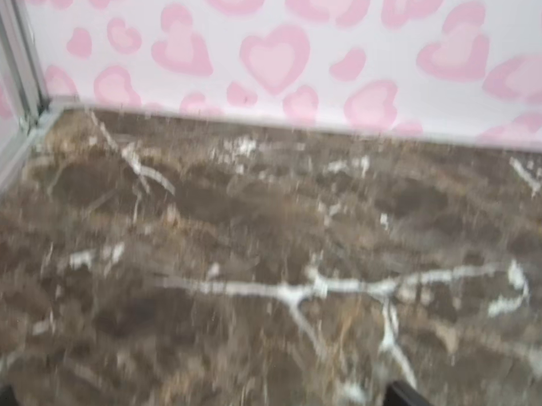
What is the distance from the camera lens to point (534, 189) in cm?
41.0

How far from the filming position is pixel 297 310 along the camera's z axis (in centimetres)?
28.4

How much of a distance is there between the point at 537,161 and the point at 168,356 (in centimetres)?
40.1

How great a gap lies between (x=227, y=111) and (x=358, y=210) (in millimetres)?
194

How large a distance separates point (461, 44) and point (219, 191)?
0.28m

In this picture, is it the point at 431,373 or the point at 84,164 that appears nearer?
the point at 431,373

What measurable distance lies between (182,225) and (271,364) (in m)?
0.12

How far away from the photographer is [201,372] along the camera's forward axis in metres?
0.24

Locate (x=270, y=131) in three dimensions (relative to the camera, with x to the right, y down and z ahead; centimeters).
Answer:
(-0.5, -7.3, 42.1)

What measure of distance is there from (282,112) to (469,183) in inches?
7.82

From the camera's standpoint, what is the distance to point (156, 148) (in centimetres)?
37.7

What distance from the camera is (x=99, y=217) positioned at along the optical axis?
309 millimetres

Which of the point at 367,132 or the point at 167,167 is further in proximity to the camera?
the point at 367,132

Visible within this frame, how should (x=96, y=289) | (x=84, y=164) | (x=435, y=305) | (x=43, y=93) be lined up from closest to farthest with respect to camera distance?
(x=96, y=289)
(x=435, y=305)
(x=84, y=164)
(x=43, y=93)

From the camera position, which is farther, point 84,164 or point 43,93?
point 43,93

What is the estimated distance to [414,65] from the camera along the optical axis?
431mm

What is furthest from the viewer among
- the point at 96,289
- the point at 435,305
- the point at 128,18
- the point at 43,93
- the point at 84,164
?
the point at 43,93

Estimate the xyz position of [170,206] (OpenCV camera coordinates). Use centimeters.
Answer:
(-9.0, 0.3, 32.9)

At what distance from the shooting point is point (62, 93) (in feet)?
1.45

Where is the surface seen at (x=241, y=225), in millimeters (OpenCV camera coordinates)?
(-28, 17, 328)

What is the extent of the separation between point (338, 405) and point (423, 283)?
11.6 centimetres

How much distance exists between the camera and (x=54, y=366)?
0.23 meters

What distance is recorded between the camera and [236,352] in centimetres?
25.6
